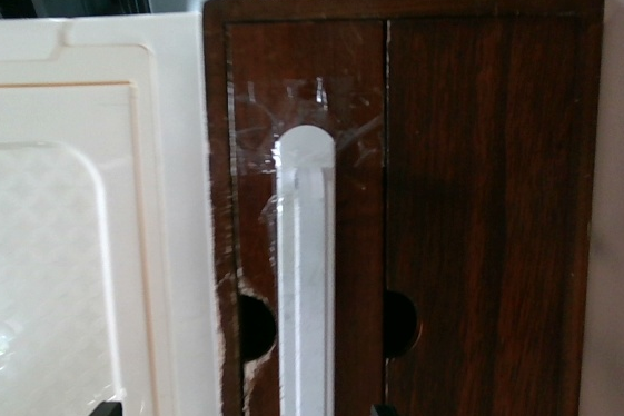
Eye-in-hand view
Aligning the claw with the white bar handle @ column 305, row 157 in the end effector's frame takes 0.028 m right and 0.089 m up.
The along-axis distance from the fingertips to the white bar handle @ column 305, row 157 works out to 0.073 m.
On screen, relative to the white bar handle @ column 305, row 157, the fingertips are lower.
